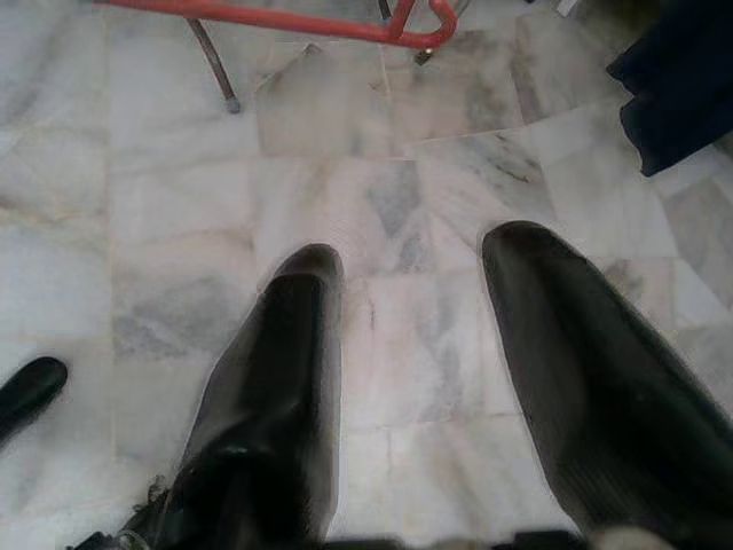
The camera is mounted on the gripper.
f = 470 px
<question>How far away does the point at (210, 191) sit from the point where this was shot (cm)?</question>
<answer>89 centimetres</answer>
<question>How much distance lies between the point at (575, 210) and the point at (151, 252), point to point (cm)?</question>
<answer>89 centimetres</answer>
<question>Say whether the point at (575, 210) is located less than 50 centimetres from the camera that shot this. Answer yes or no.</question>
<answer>No</answer>
